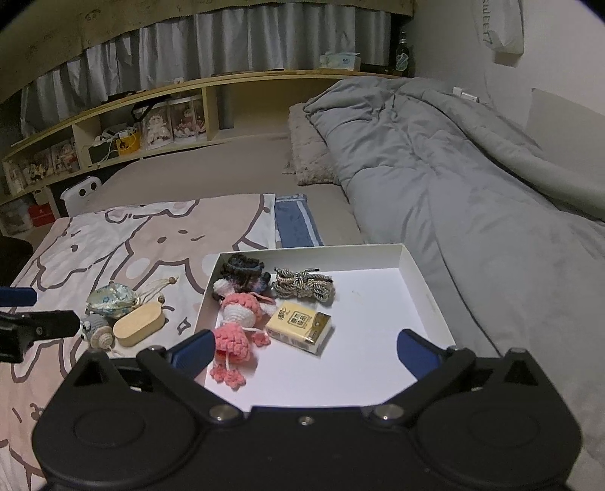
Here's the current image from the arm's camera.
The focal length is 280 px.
Query: Work out which of the small grey crochet toy at <96, 331> and the grey duvet at <453, 158> is closer to the camera.
Result: The small grey crochet toy
Query: How far from the camera would you say the spot at pixel <407, 232> is? Measure in cm.
Result: 48 cm
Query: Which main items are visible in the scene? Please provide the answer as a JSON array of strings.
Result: ["white box", "pink crochet doll", "bundle of cord", "yellow packet", "grey duvet", "pillow", "curtain", "shelf", "cartoon-print blanket", "black gripper"]
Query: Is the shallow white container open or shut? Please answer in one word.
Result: Open
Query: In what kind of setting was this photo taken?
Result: The photo was taken in a bedroom, with the view looking across a bed.
Query: Is the white box at <424, 287> more in the foreground than the pink crochet doll at <234, 329>? Yes or no?
Result: No
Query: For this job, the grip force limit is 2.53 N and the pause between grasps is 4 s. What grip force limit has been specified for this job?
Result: The specified grip force limit is 2.53 N.
